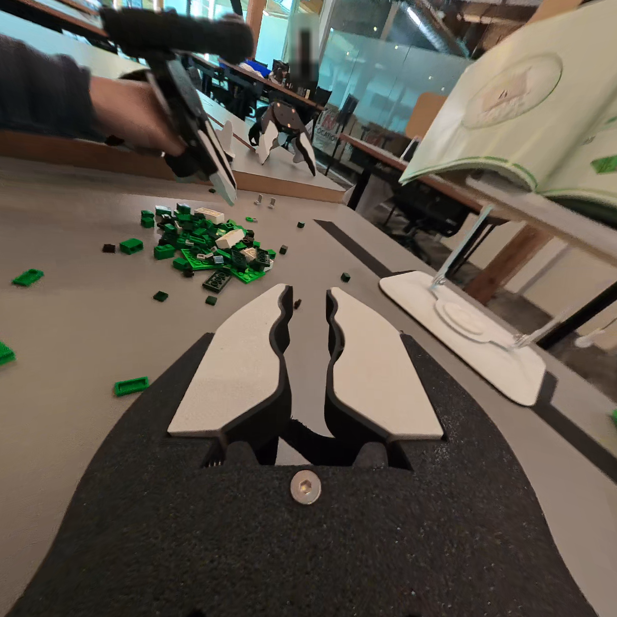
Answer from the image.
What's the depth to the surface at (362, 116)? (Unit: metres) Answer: roughly 4.335 metres
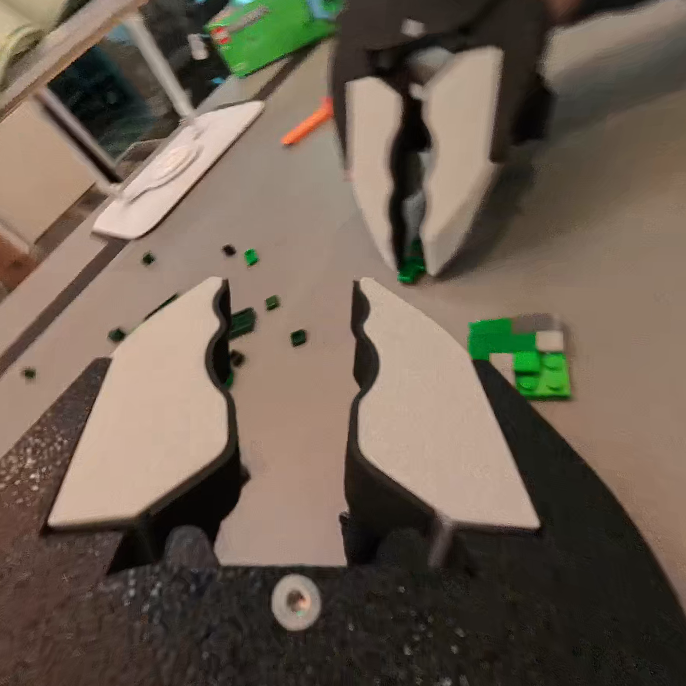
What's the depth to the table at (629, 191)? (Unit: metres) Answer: roughly 0.193 metres
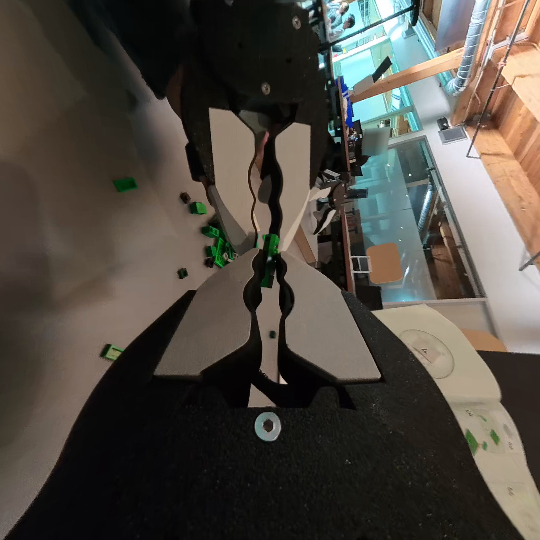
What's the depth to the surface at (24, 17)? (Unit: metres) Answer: roughly 0.122 metres
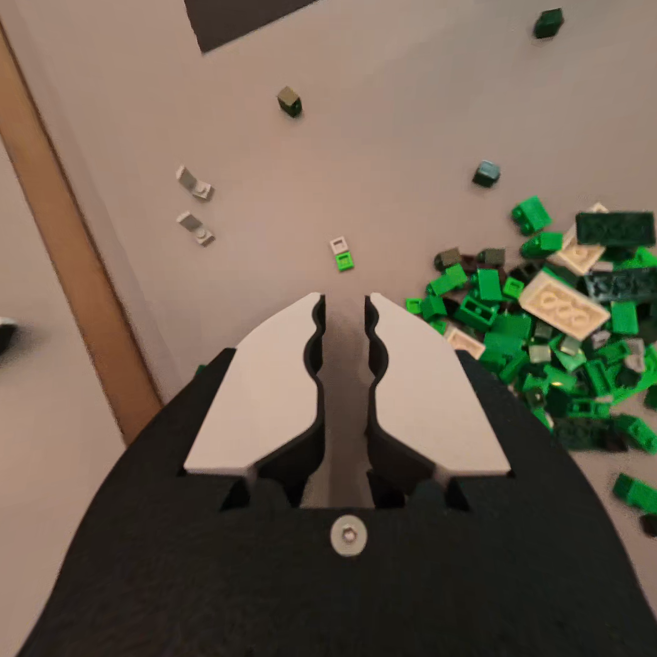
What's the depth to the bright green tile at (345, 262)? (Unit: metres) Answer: roughly 0.161 metres
